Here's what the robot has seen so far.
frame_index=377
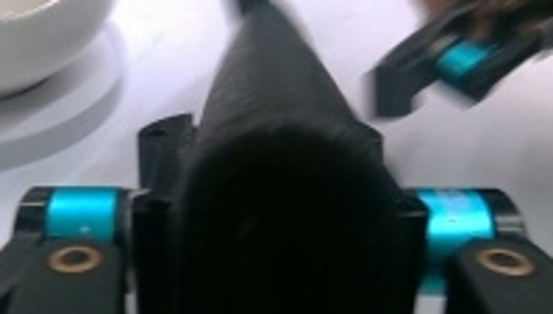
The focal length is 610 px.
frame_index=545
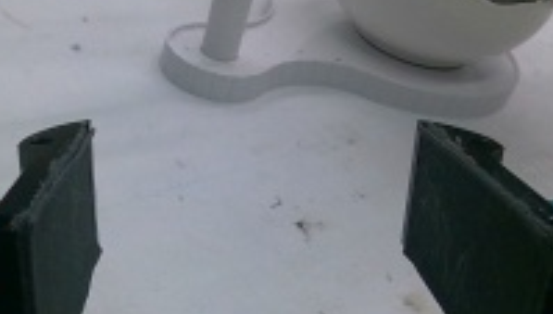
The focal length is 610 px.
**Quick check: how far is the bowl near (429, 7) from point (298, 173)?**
~0.122 meters

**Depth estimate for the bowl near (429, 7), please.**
~0.329 meters

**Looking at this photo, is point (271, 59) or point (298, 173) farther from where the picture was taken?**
point (271, 59)

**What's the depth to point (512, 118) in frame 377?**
~0.372 meters

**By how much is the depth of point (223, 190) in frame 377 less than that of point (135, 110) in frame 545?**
0.208 meters

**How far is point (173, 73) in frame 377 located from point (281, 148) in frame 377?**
~0.276 meters

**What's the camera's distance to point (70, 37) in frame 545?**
~0.316 meters

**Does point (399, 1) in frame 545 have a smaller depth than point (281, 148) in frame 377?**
no

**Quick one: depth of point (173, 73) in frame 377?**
~0.336 meters

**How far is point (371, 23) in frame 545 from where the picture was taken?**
~0.356 meters

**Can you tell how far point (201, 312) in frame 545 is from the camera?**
~0.200 meters

